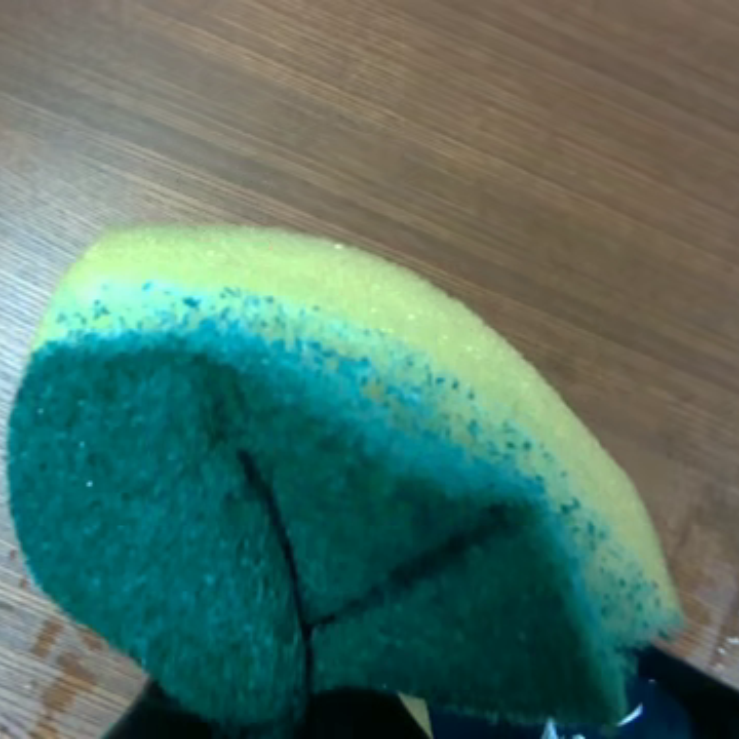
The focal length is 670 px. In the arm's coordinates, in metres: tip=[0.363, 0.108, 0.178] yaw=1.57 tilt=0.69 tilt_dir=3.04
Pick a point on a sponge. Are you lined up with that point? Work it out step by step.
Sponge: pixel (329, 512)
Spot straight below the gripper: (267, 607)
Gap right in the picture: about 0.002 m
Gap up in the picture: about 0.013 m
Picture right, in the arm's axes = (cos(yaw), sin(yaw)) = (cos(1.57), sin(1.57)) = (0.001, 1.000)
Picture up, in the arm's axes = (-sin(yaw), cos(yaw)) = (-1.000, 0.001)
Move = gap right * picture right + gap up * picture up = 0.002 * (0.001, 1.000) + 0.013 * (-1.000, 0.001) = (-0.013, 0.002) m
Target = tip + move = (0.363, 0.108) + (-0.013, 0.002) = (0.350, 0.110) m
Length of the move = sqrt((-0.013)^2 + 0.002^2) = 0.013 m
Lined up (within 0.02 m)? 0.013 < 0.02, so yes
